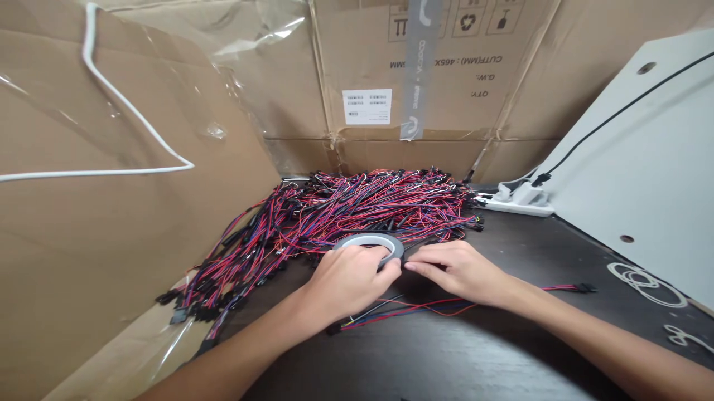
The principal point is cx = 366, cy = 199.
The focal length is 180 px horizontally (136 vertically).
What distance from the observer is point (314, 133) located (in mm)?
432

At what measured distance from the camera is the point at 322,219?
1.118 feet

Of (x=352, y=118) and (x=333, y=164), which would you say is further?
(x=333, y=164)

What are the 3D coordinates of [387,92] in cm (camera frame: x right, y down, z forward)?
(4.1, -28.2, 34.7)

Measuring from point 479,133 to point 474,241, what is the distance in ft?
0.973

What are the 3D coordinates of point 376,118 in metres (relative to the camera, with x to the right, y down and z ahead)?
(0.021, -0.238, 0.383)

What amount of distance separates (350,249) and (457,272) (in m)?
0.116

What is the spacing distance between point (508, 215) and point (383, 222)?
0.286 meters

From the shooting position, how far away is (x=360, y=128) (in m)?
0.401

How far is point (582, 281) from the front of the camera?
249 millimetres

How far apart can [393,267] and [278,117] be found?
48.6 cm

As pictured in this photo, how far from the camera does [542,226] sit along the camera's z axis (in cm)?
36.3

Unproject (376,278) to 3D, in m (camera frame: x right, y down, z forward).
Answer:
(0.010, 0.108, 0.181)

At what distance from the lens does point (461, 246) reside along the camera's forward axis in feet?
0.641

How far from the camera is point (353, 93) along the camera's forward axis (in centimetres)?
35.6

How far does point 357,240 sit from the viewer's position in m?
0.295

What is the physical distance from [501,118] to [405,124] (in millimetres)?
187

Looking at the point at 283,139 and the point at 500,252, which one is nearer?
the point at 500,252

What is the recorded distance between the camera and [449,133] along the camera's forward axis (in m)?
0.384

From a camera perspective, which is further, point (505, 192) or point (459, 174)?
point (459, 174)

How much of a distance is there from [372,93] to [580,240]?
545 mm
